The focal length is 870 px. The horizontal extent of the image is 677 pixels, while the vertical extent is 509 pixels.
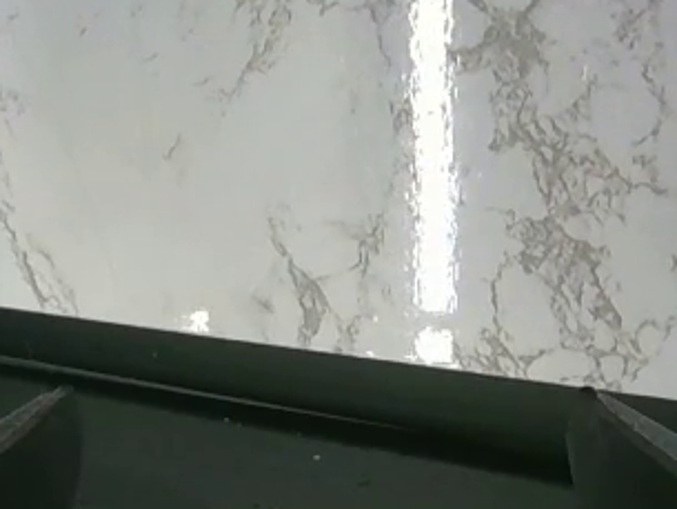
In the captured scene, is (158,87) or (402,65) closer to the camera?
(402,65)

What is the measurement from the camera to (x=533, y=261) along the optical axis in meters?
0.295

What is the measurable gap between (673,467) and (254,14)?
252mm

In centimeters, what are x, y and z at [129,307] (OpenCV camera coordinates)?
(-9.2, 2.4, 38.1)

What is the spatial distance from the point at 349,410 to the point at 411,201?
0.093m

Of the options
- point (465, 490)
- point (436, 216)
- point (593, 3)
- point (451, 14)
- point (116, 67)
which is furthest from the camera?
point (116, 67)

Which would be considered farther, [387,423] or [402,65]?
[387,423]

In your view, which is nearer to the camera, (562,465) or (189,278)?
(562,465)

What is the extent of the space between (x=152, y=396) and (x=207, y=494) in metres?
0.051

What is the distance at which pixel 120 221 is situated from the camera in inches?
14.61

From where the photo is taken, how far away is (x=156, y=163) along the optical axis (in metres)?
0.355

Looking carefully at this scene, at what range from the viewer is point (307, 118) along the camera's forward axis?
12.59 inches

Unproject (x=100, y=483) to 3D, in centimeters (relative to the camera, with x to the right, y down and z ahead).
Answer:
(-11.5, 11.0, 41.3)

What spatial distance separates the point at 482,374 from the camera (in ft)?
1.041

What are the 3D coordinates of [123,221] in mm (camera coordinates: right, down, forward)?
(-92, -14, 371)

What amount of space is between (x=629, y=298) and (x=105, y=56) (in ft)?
0.729

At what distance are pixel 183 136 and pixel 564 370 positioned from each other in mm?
171

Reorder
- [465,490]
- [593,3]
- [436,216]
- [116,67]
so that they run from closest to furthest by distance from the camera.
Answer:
[593,3] → [436,216] → [465,490] → [116,67]

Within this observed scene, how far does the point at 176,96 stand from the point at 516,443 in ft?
0.610

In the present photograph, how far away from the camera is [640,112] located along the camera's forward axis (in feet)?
0.880

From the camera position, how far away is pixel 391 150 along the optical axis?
12.13 inches

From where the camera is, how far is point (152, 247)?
36.8 cm

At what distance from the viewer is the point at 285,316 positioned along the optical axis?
1.135 ft
